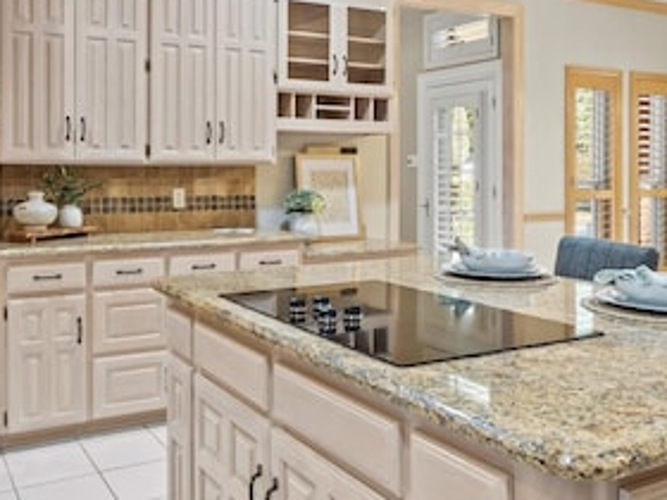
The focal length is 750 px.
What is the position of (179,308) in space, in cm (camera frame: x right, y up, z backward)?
(-49, -18, -237)

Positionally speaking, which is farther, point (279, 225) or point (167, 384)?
point (279, 225)

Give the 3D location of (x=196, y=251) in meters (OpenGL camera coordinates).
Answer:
(-0.72, 0.00, -3.88)

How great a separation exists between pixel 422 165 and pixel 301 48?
8.41 ft

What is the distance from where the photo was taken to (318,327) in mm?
1760

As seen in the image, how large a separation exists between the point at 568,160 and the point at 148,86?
370 centimetres

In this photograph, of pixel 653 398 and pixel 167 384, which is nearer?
pixel 653 398

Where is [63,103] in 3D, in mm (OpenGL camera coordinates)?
(-1379, 745, -3665)

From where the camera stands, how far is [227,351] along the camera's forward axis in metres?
2.05

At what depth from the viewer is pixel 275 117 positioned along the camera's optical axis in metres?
4.36

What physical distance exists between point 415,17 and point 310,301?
5.27 m

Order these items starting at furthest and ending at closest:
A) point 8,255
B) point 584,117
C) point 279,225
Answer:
point 584,117
point 279,225
point 8,255

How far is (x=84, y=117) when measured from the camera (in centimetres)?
374

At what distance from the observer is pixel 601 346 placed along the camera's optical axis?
5.51 feet

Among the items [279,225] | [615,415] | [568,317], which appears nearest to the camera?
[615,415]

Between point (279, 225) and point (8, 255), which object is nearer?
point (8, 255)

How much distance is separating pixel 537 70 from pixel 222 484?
478cm

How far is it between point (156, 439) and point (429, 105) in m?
4.05

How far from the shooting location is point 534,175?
19.9ft

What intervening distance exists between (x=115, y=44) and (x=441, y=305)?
2.52 metres

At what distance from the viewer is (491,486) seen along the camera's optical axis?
1.25m

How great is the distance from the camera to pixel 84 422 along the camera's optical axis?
12.1 feet

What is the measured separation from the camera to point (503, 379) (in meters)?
1.41
